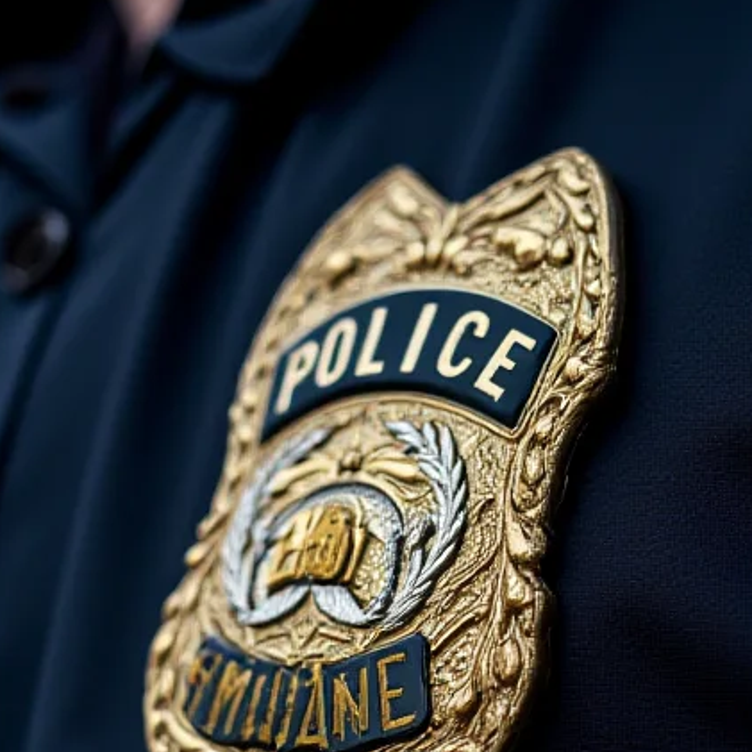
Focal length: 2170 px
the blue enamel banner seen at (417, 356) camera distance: 0.241 metres
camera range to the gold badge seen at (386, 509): 0.236 metres
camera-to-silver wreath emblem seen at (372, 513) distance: 0.236 metres
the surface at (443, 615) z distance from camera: 0.229 metres
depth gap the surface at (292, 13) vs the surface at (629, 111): 0.037 metres
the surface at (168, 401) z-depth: 0.276 metres
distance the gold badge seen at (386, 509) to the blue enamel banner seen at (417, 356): 0.019 metres
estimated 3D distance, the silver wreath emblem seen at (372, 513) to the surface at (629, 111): 0.057 metres
